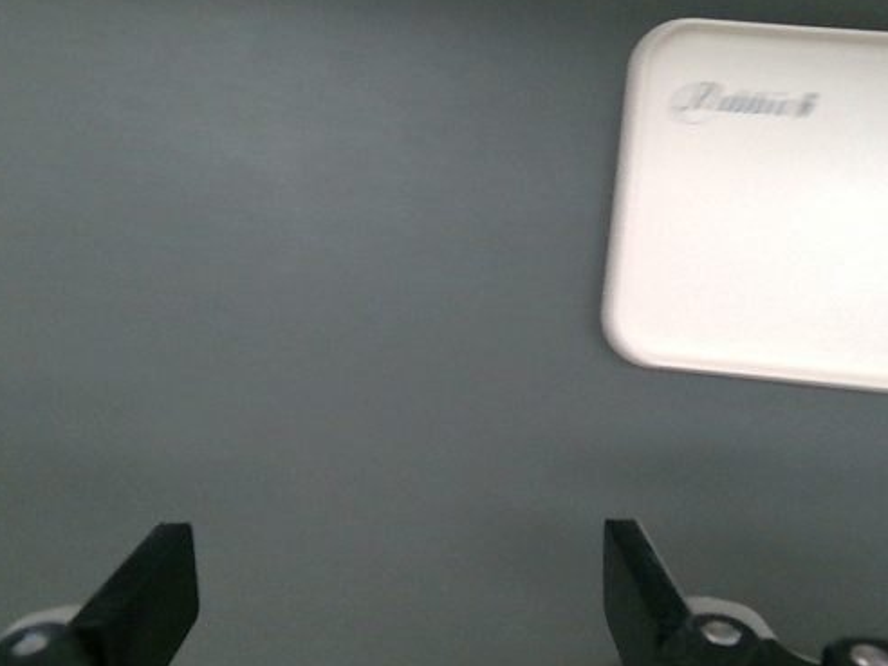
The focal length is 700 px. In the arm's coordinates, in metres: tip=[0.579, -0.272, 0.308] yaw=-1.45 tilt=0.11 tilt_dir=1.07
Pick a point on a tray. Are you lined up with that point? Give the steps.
Tray: at (800, 239)
Where the gripper would land: (471, 382)
Error right in the image ≈ 0.210 m
Error up in the image ≈ 0.090 m
Image right, in the arm's axes = (cos(yaw), sin(yaw)) = (cos(-1.45), sin(-1.45)) = (0.121, -0.993)
Image up, in the arm's axes = (-sin(yaw), cos(yaw)) = (0.993, 0.121)
Move = error right × image right + error up × image up = 0.210 × (0.121, -0.993) + 0.090 × (0.993, 0.121) = (0.115, -0.198) m
Goal = tip + move = (0.579, -0.272) + (0.115, -0.198) = (0.694, -0.470) m
Length of the move = √(0.115² + (-0.198)²) = 0.229 m
Lined up (within 0.02 m)? 0.229 ≥ 0.02, so no
